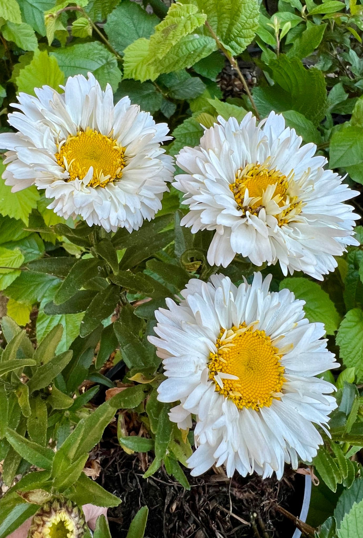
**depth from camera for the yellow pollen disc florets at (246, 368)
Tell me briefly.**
The yellow pollen disc florets at (246, 368) appears at a camera distance of 188 mm.

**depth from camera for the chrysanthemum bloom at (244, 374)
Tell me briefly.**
The chrysanthemum bloom at (244, 374) appears at a camera distance of 186 mm.

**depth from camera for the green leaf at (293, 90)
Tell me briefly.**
The green leaf at (293, 90) appears at a camera distance of 300 mm.

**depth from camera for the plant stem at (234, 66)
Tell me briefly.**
The plant stem at (234, 66) appears at a camera distance of 265 mm.

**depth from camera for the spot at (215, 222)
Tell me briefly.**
The spot at (215, 222) appears at a camera distance of 174 mm.

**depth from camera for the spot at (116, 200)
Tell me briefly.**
The spot at (116, 200) appears at a camera distance of 191 mm.

